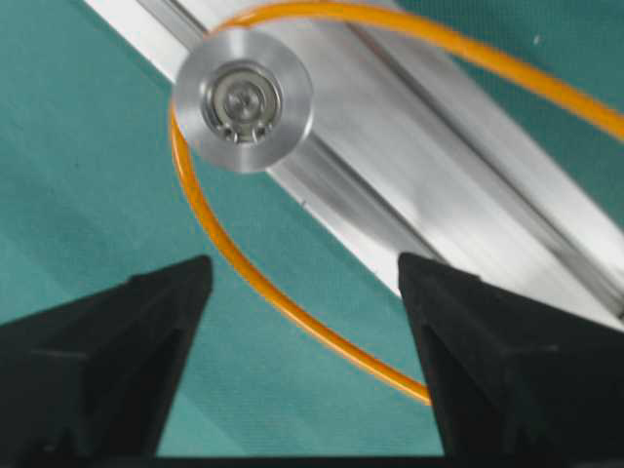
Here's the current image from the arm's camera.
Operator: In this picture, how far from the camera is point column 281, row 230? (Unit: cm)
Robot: It's 21.8 centimetres away.
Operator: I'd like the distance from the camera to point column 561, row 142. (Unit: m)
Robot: 0.206 metres or so.
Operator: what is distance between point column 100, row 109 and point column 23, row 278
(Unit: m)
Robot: Close to 0.067 metres.
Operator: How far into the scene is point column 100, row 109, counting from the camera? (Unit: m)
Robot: Roughly 0.211 metres from the viewpoint.
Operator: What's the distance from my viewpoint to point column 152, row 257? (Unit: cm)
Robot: Roughly 22.2 centimetres from the viewpoint.
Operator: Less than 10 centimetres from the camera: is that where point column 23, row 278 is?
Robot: no
